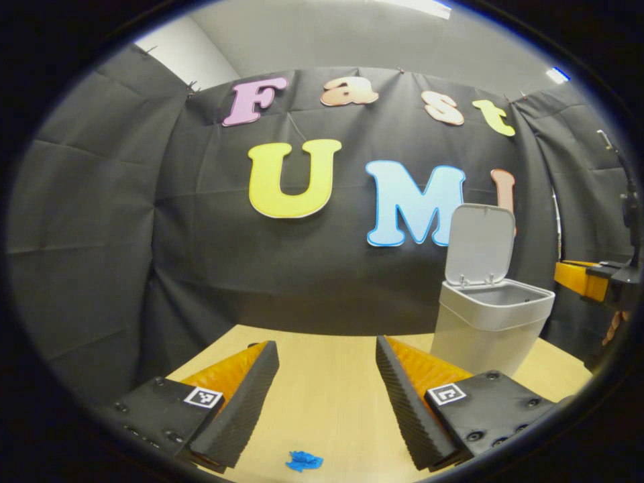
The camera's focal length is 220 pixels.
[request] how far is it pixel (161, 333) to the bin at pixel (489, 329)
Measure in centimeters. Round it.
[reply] 128 centimeters
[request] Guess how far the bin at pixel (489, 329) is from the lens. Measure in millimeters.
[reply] 255 millimeters from the camera.
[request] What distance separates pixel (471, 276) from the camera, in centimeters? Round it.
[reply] About 45 centimeters.
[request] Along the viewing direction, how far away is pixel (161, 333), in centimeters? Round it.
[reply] The depth is 77 centimeters.
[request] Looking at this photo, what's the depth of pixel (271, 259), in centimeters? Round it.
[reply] 74 centimeters, roughly.
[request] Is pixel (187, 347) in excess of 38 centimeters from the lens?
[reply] yes
